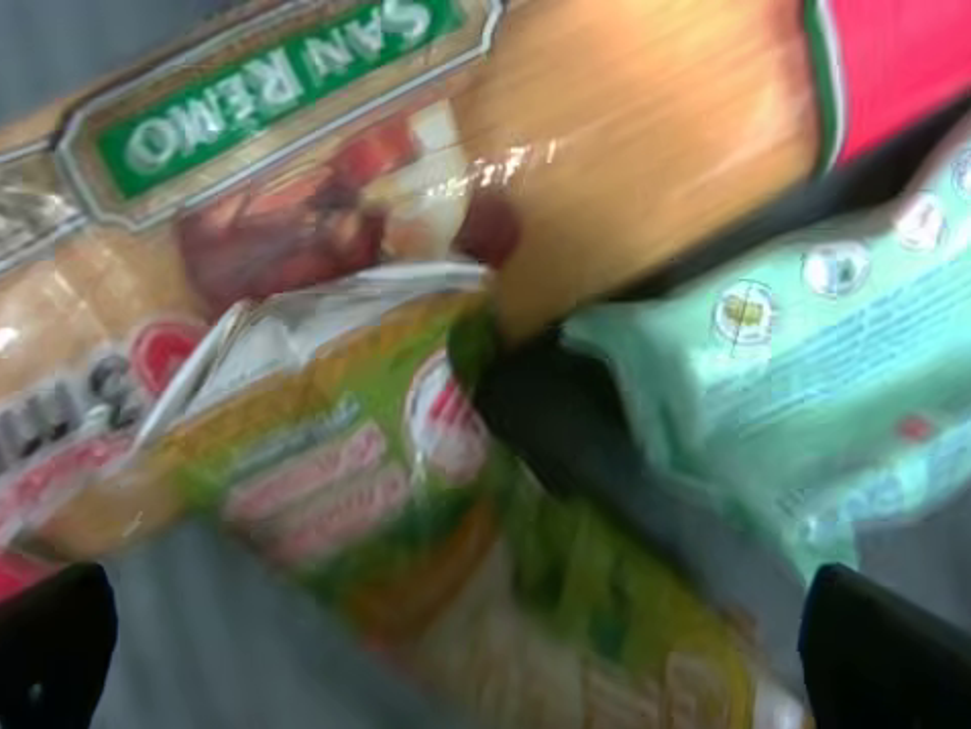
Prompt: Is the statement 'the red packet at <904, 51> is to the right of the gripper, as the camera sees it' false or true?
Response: True

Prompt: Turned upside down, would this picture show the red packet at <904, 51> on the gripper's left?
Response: Yes

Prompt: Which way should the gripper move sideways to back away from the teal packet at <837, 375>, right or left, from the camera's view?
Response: Left

